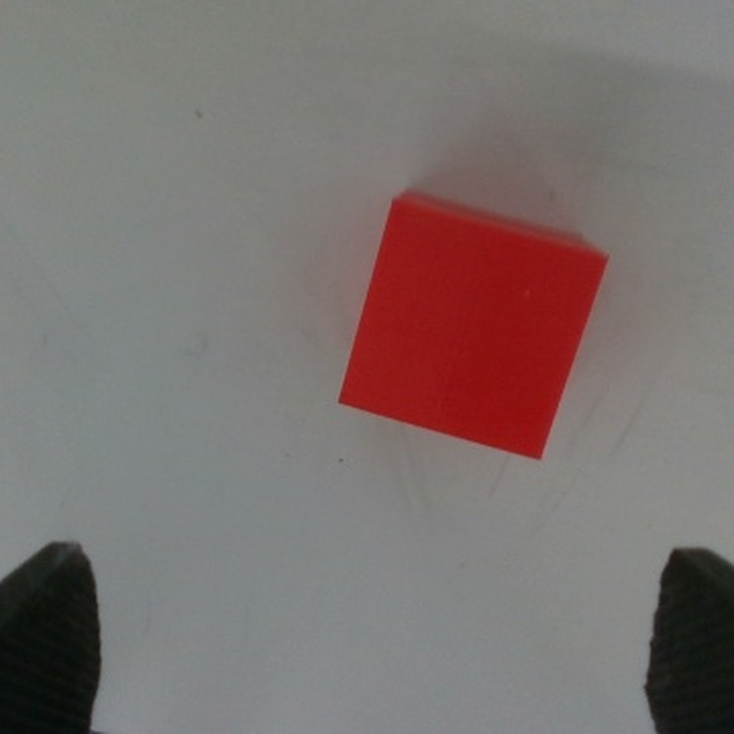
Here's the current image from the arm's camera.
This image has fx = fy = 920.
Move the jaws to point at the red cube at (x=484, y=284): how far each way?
Right by 3 centimetres, up by 2 centimetres
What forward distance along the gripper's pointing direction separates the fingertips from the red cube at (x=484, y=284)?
About 10 centimetres
